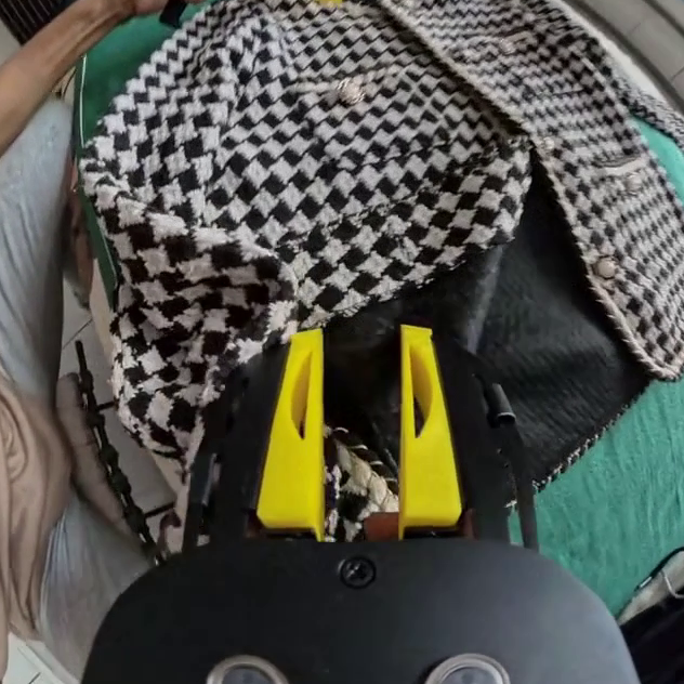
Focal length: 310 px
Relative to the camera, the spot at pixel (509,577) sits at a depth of 4.0 centimeters.
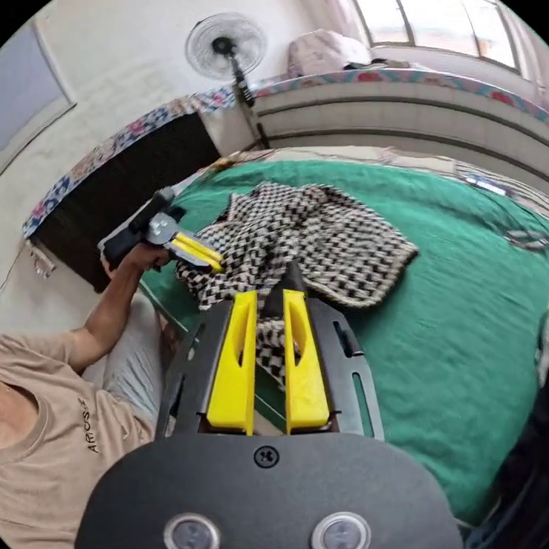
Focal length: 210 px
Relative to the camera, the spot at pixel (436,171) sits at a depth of 55.3 centimeters.
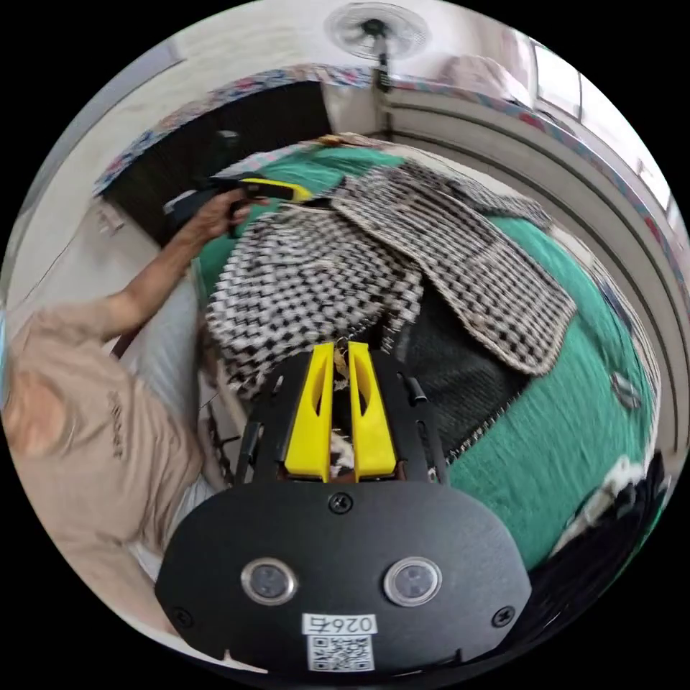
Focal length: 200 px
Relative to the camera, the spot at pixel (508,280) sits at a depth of 27.3 centimeters.
